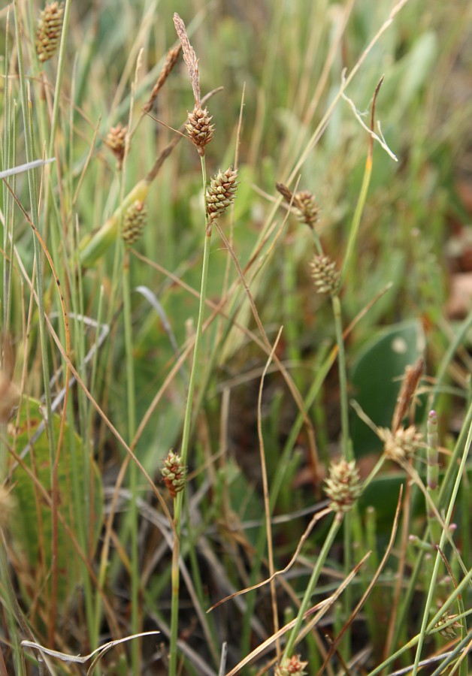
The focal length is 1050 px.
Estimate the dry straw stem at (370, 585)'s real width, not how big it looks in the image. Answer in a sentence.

I'd estimate 0.1 cm.

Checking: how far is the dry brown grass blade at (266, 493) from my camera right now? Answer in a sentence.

The depth is 25.7 cm.

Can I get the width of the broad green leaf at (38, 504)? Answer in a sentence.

I'd put it at 2.3 cm.

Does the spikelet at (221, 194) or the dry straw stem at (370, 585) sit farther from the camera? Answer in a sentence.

It's the dry straw stem.

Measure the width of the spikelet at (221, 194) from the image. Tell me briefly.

Around 0.6 cm, I'd say.

